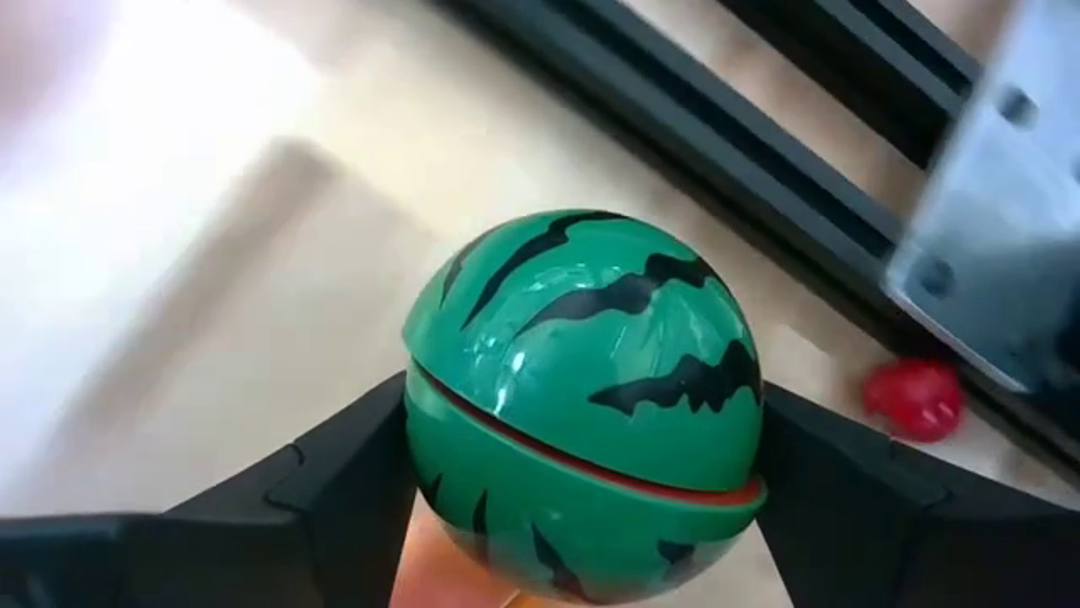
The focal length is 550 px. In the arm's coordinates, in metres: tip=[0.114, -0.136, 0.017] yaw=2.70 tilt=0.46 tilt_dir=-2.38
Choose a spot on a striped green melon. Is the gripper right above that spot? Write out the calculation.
Striped green melon: pixel (583, 407)
Going straight down, the gripper lands at: (590, 395)
Gap right in the image ≈ -0.011 m
Gap up in the image ≈ 0.002 m
Image right, in the arm's axes = (cos(yaw), sin(yaw)) = (cos(2.70), sin(2.70)) = (-0.904, 0.427)
Image up, in the arm's axes = (-sin(yaw), cos(yaw)) = (-0.427, -0.904)
Move = gap right × image right + gap up × image up = -0.011 × (-0.904, 0.427) + 0.002 × (-0.427, -0.904) = (0.009, -0.007) m
Target = tip + move = (0.114, -0.136) + (0.009, -0.007) = (0.123, -0.143) m
Distance to move = √(0.009² + (-0.007)²) = 0.011 m
Lined up (within 0.02 m)? 0.011 < 0.02, so yes
